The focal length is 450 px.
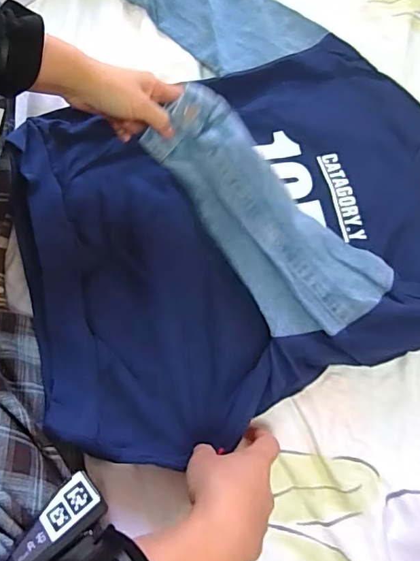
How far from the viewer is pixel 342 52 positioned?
579 mm

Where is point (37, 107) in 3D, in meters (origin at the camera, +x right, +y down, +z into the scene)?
(-0.205, -0.207, 0.483)

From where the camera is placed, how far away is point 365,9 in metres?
0.606

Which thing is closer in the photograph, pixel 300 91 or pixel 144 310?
pixel 144 310

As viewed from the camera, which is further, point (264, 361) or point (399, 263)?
point (399, 263)

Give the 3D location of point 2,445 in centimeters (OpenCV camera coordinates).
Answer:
(-16.6, 12.7, 35.2)

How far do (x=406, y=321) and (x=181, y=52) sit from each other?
387mm

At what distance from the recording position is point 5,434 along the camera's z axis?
0.358 m

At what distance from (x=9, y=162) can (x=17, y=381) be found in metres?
0.223

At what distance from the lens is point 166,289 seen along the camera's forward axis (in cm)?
48.6

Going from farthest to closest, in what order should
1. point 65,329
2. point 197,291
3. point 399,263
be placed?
point 399,263 → point 197,291 → point 65,329

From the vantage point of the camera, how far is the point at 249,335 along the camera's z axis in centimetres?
48.3

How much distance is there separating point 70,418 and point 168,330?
128mm

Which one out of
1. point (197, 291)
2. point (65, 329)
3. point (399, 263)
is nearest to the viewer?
point (65, 329)

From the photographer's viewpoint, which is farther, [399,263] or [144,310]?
[399,263]

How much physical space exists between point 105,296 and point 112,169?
14.9cm

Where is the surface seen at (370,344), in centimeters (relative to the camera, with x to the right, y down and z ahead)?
(13.7, 5.1, 49.1)

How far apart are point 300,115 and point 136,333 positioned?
31.9 centimetres

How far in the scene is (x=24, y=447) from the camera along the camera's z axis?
0.360m

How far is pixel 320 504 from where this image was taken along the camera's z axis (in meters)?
0.482

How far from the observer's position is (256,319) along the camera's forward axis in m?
0.485

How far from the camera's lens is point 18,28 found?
0.316 m

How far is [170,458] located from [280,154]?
0.342 meters
